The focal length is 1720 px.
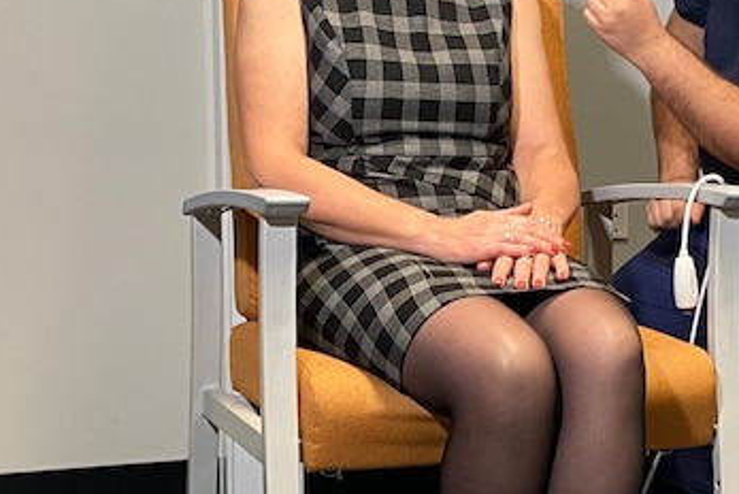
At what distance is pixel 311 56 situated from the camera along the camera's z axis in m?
2.00

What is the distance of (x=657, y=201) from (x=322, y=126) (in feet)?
1.43

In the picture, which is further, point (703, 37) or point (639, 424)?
point (703, 37)

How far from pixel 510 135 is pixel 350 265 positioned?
0.34 m

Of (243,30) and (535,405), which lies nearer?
(535,405)

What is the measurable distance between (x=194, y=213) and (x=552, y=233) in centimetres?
41

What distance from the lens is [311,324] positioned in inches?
74.6

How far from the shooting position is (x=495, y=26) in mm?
2068

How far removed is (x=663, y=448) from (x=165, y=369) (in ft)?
4.16

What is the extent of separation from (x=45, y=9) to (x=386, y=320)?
1.24 meters

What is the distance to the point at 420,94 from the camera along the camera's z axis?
1993mm

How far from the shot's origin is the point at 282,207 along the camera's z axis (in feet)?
5.52

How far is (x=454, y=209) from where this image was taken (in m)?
1.97

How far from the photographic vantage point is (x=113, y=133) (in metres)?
2.83

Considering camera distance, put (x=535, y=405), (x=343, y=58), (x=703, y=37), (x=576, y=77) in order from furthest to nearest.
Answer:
(x=576, y=77) → (x=703, y=37) → (x=343, y=58) → (x=535, y=405)

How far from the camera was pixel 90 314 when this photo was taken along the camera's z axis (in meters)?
2.85

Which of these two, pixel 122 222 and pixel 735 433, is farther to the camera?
pixel 122 222

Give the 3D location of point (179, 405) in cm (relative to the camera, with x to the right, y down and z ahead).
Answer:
(-31, 26, 291)

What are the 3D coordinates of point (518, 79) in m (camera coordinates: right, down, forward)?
(0.18, -0.20, 2.09)

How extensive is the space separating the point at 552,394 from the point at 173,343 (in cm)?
133

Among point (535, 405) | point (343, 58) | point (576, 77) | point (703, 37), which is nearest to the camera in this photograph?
point (535, 405)

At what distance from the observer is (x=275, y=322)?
5.66 feet

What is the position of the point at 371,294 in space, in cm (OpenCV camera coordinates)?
(0, 5, 180)
